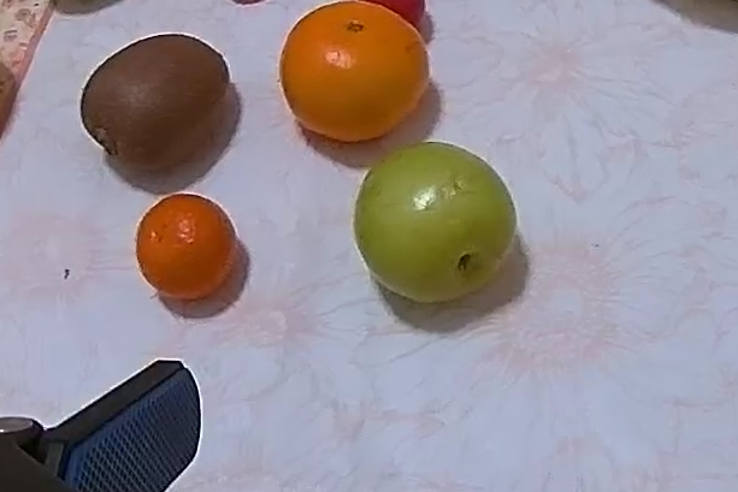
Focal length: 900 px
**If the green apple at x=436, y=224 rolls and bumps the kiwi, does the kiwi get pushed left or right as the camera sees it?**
left

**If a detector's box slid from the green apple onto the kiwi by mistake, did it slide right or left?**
left

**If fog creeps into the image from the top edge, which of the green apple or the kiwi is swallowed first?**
the kiwi

